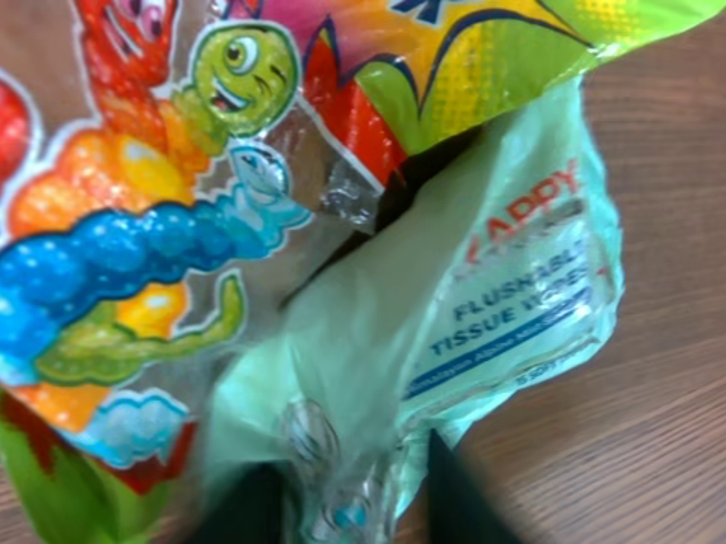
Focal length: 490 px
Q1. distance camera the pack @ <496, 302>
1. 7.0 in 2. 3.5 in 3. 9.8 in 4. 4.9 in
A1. 2

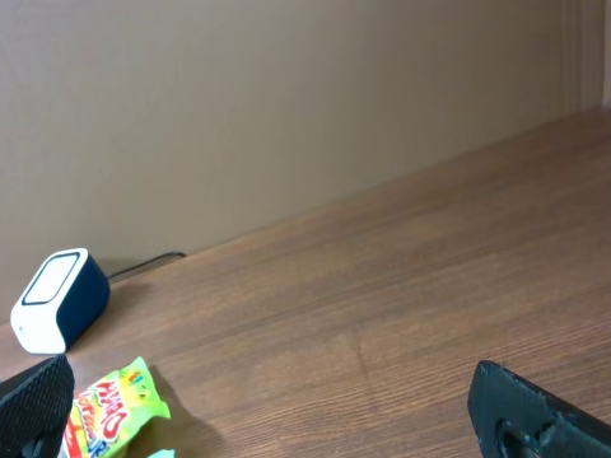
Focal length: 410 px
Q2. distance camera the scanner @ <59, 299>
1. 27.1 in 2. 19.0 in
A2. 2

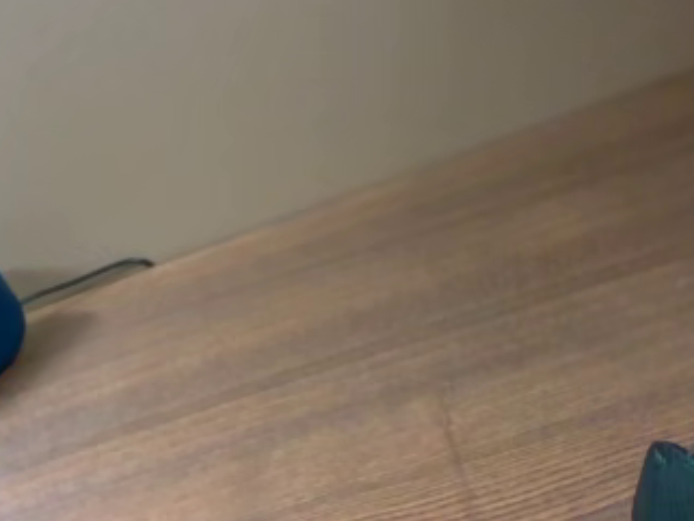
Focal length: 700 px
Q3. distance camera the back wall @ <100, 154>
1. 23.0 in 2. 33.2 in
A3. 1

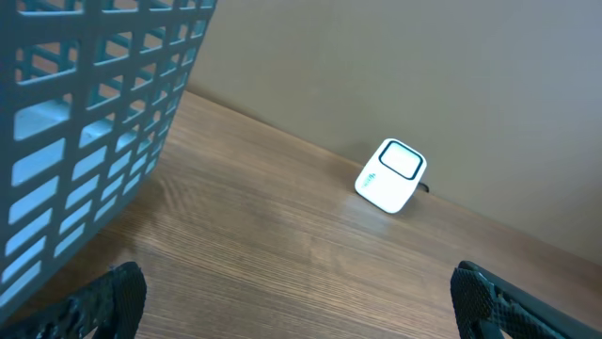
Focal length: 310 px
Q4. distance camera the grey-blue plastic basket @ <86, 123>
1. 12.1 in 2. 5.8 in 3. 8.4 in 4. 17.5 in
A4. 2

